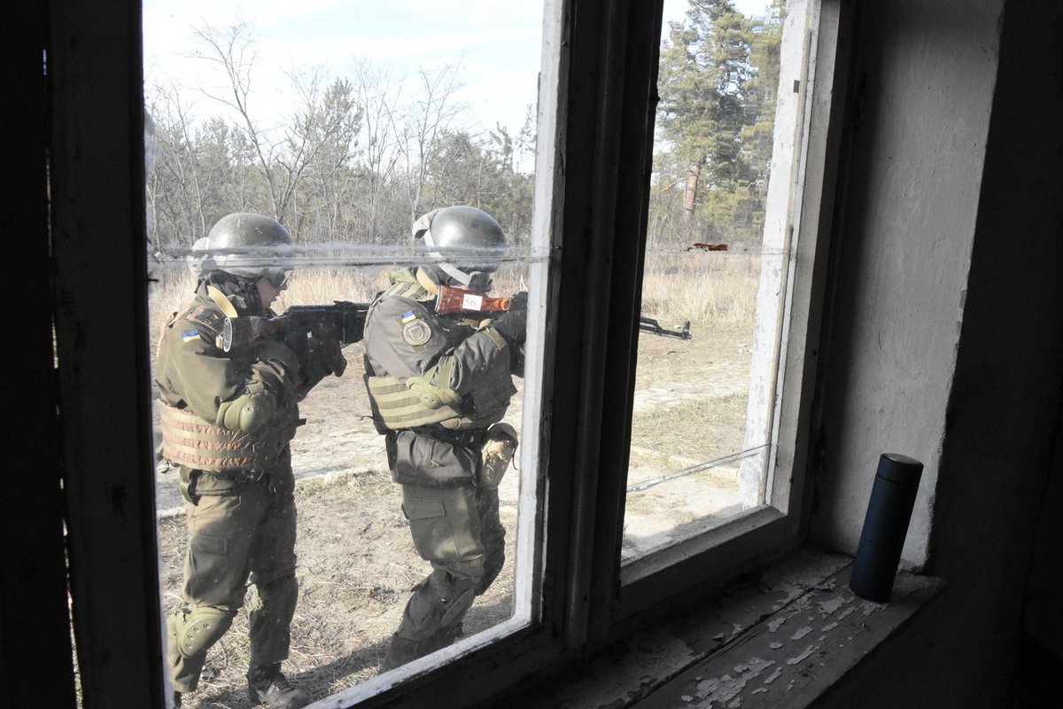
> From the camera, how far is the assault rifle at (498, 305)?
3.334 meters
